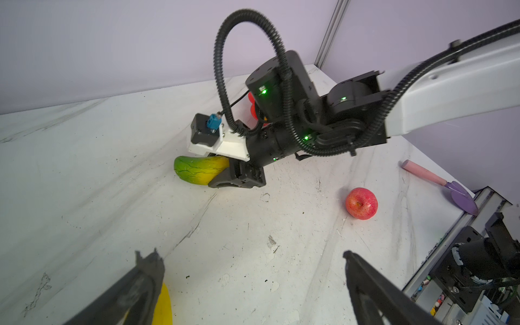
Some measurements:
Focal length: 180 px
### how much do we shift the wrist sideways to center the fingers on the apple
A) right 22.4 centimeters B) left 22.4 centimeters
A)

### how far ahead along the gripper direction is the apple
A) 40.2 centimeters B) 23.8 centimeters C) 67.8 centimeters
B)

